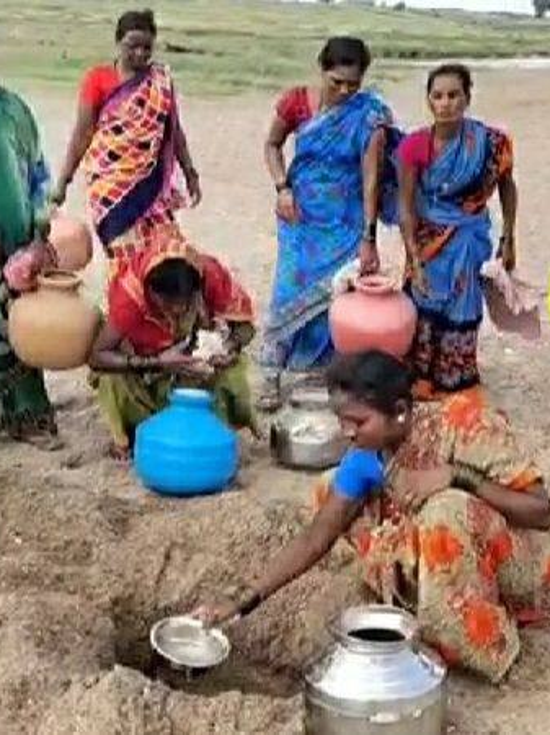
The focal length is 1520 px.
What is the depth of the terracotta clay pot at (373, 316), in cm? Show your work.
Opposite edges: (329, 316), (417, 316)
Physical span ≈ 31.2 cm
Span in the image = 417 − 329 = 88 px
Depth = focal length × physical span ÷ span in the image = 1520 × 31.2 ÷ 88 = 538.9 cm
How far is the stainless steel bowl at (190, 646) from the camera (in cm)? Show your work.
Opposite edges: (149, 645), (231, 645)
Physical span ≈ 20.1 cm
Span in the image = 231 − 149 = 82 px
Depth = focal length × physical span ÷ span in the image = 1520 × 20.1 ÷ 82 = 372.6 cm
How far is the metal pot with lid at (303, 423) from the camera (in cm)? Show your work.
Opposite edges: (308, 386), (308, 470)
Physical span ≈ 29.3 cm
Span in the image = 470 − 386 = 84 px
Depth = focal length × physical span ÷ span in the image = 1520 × 29.3 ÷ 84 = 530.2 cm
